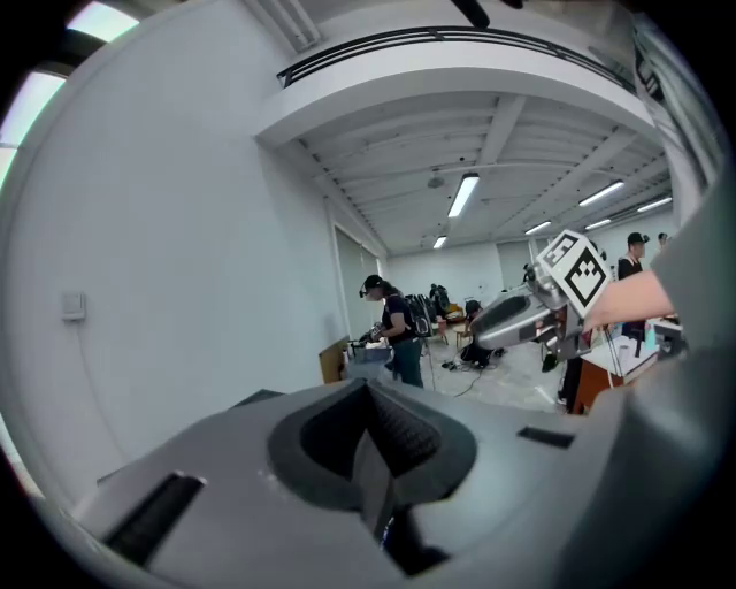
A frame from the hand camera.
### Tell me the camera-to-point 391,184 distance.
2.14 metres

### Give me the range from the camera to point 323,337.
1.52 metres

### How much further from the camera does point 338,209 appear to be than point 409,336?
0.64 metres

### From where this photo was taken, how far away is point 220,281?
0.67 metres

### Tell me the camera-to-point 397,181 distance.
2.07 metres

